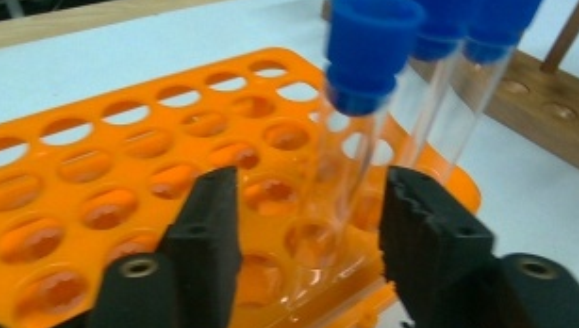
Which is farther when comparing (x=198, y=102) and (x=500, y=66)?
(x=198, y=102)

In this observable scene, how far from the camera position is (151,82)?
0.174m

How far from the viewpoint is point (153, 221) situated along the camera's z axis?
119 millimetres

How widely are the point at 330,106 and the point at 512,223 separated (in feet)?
0.504

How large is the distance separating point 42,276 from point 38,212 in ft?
0.079

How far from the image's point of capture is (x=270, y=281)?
0.109m

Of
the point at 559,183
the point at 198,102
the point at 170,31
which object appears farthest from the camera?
the point at 170,31

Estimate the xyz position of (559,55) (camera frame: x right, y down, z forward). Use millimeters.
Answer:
(171, -69, 270)

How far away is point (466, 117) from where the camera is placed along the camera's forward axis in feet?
0.382

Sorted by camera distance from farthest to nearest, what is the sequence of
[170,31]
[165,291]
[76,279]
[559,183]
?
[170,31] → [559,183] → [76,279] → [165,291]

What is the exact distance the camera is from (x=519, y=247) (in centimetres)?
18.5

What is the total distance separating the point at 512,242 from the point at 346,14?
0.160m

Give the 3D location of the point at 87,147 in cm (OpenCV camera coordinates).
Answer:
(-7.1, -0.6, 14.2)

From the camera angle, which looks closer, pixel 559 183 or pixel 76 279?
pixel 76 279

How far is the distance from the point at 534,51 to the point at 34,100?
1.177 feet

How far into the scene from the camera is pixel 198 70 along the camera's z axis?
0.602 feet

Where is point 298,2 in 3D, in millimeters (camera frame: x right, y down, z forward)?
(8, -144, 376)

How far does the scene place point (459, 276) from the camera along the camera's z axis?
0.230 feet

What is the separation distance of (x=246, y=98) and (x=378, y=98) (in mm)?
101

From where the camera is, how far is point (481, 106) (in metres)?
0.114

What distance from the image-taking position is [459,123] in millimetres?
118

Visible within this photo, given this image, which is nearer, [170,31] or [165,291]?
[165,291]

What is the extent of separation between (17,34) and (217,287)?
1.207ft
